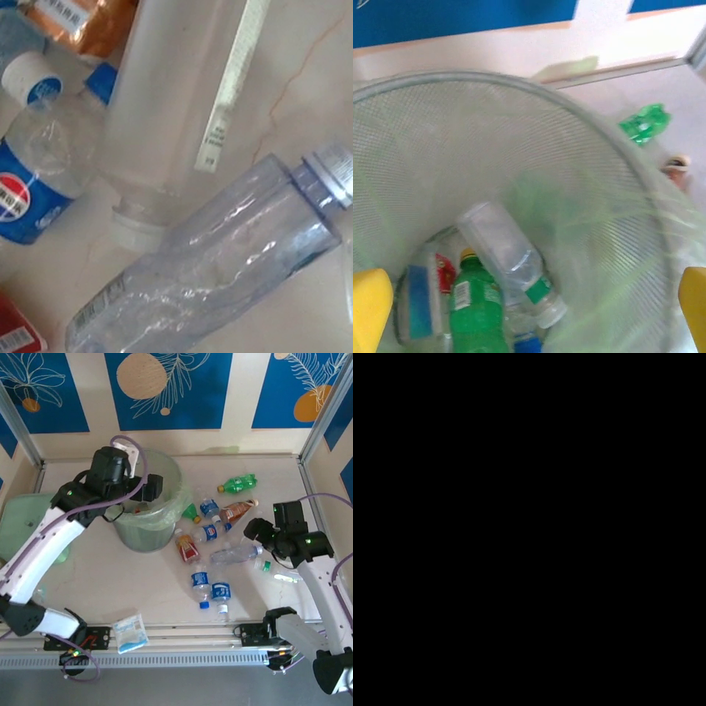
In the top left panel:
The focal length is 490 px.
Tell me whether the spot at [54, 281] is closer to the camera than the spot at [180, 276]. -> no
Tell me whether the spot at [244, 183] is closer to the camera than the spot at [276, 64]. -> yes
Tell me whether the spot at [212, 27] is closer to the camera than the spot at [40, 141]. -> yes
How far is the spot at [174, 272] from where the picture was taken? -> I'd say 9.3 inches.
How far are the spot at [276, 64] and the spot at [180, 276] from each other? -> Roughly 5.1 inches in a straight line.
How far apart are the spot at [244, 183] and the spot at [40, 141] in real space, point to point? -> Close to 4.6 inches.
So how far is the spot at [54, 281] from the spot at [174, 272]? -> approx 4.8 inches
